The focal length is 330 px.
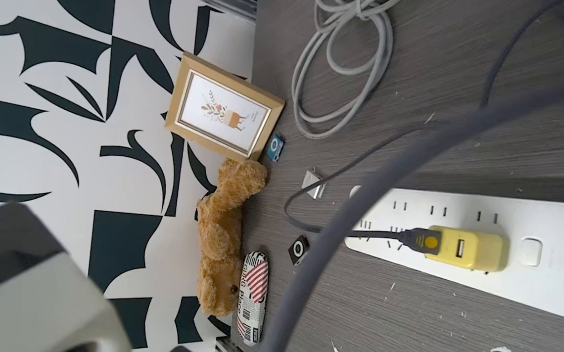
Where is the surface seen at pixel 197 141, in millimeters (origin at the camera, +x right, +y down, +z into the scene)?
(-171, -61, 654)

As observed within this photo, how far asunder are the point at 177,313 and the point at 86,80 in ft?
1.578

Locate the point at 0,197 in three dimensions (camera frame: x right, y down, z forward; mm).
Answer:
(-489, 35, 540)

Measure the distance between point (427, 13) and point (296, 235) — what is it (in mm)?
330

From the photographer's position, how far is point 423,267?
1.063 ft

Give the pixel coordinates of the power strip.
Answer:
(546,260)

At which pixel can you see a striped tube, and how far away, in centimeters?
(253, 297), 58.5 centimeters

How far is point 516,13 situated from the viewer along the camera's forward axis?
0.319 metres

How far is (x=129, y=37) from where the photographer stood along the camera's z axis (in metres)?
0.676

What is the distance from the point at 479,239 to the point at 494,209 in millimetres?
50

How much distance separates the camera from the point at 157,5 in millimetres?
709

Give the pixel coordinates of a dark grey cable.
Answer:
[482,125]

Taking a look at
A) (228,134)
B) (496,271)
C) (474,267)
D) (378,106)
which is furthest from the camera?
(228,134)

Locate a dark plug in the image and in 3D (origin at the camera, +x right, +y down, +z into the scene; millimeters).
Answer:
(418, 241), at (100, 46, 252)

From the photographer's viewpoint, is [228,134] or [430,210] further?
[228,134]

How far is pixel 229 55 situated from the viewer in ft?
2.626

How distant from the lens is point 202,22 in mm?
765

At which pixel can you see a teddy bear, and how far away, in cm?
(227, 235), 60.4 cm

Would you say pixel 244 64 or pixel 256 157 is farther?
pixel 244 64

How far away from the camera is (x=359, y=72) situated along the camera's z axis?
0.427 metres

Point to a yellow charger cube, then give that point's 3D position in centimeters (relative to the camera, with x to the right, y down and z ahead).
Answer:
(469, 248), at (13.4, 5.0, 24.7)

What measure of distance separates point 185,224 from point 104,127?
24.7 cm

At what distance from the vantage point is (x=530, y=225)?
0.258 m
